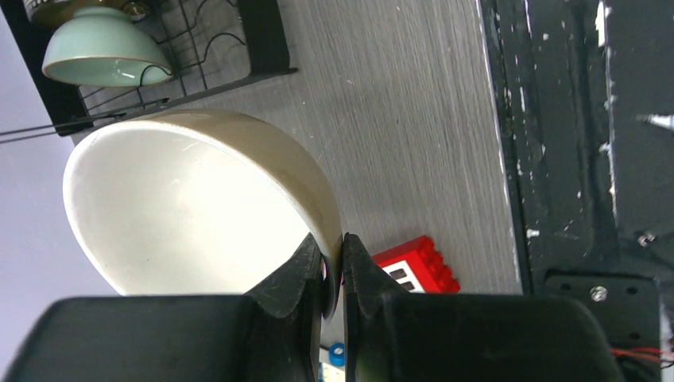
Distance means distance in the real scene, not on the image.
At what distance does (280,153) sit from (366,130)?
21.6 centimetres

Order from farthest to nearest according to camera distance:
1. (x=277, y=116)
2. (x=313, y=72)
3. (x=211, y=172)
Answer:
(x=277, y=116), (x=313, y=72), (x=211, y=172)

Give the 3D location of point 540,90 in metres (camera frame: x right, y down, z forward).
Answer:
(0.145, -0.073, 0.242)

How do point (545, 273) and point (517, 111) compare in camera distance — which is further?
point (545, 273)

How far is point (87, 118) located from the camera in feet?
1.461

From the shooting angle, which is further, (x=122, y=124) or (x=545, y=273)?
(x=545, y=273)

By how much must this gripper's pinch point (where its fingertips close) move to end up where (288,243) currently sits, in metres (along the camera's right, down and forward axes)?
(-0.022, 0.007, 0.020)

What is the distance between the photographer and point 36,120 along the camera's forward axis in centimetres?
59.8

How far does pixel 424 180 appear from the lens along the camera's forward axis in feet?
1.022

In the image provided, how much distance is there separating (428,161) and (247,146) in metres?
0.225

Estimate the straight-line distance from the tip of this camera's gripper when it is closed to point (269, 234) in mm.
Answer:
40

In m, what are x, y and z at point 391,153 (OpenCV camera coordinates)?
(0.051, -0.036, 0.319)

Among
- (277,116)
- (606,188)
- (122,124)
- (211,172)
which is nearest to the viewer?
(122,124)

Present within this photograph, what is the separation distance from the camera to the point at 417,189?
318mm

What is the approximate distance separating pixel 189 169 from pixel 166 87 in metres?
0.339

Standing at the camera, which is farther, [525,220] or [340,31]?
[340,31]

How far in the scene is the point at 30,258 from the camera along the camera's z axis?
579 mm

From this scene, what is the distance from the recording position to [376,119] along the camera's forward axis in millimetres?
314

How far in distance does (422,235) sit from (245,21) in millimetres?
242

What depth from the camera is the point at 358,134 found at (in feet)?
1.078

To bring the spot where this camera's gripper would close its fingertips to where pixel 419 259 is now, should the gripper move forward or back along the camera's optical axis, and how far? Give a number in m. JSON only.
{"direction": "forward", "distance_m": 0.158}

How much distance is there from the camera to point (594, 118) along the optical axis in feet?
0.760

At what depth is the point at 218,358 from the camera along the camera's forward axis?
0.030 m

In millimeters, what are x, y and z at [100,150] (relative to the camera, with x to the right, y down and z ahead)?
(-85, -15, 122)

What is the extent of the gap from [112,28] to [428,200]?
0.346m

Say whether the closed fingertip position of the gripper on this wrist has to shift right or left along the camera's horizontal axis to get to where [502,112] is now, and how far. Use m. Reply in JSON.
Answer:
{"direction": "right", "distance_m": 0.129}

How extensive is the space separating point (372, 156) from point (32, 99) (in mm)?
641
